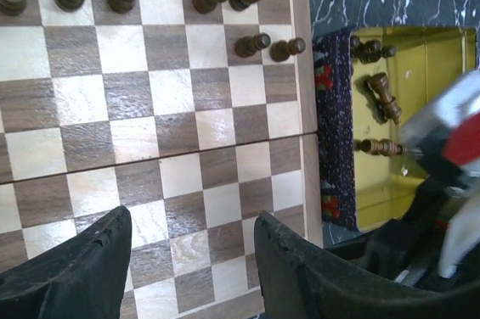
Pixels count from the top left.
required lateral move for the small dark pawn at <257, 41> - Right.
the small dark pawn at <257, 41> distance along gripper axis - 14.6 cm.
